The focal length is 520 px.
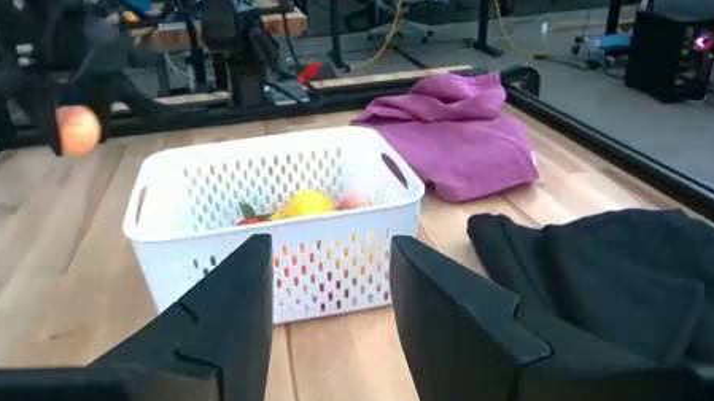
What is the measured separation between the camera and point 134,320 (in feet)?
1.183

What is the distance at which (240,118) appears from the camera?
0.740m

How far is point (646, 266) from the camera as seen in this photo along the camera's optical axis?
1.294 feet

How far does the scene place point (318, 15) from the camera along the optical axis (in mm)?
3849

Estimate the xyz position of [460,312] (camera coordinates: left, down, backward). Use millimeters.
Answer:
(-15, 16, -80)

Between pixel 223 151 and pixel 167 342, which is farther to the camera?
pixel 223 151

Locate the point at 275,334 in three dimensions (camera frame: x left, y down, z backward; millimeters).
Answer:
(55, 90, -350)

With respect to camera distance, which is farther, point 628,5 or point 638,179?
point 628,5

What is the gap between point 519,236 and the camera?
42.6 centimetres

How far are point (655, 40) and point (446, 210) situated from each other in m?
3.482

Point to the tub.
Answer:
[272,221]

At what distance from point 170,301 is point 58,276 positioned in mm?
157

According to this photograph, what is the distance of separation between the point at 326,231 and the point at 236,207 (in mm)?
156

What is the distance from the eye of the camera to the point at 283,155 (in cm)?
44.4

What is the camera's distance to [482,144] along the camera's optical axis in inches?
21.99

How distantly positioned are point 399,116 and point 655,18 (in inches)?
130.11

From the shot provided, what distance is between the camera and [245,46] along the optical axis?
0.684 m

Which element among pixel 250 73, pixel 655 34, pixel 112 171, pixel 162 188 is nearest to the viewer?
pixel 162 188
